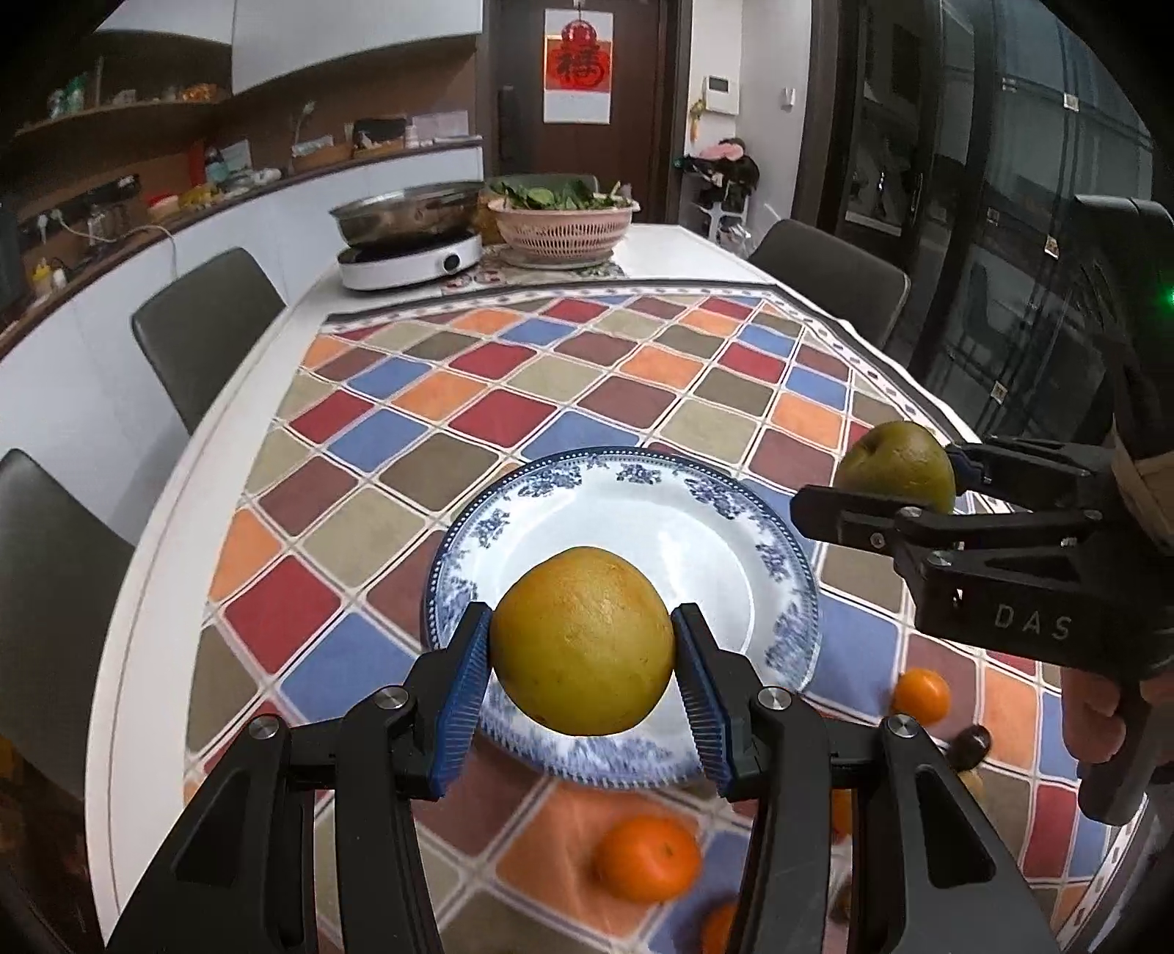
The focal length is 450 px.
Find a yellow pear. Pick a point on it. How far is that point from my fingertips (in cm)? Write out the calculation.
Where the fingertips would meet: pixel (581, 616), depth ≈ 13.1 cm
Yellow pear: pixel (583, 639), depth ≈ 9.4 cm
Ahead = object depth - fingertip depth = 9.4 - 13.1 = -3.7 cm
Right of the fingertips ≈ 0.1 cm
Down from the fingertips ≈ -0.5 cm
Distance = √(ahead² + right² + down²) = √((-3.7)² + 0.1² + (-0.5)²) = 3.7 cm
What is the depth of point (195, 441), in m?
0.348
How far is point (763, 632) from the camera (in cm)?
22.2
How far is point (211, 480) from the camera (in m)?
0.306
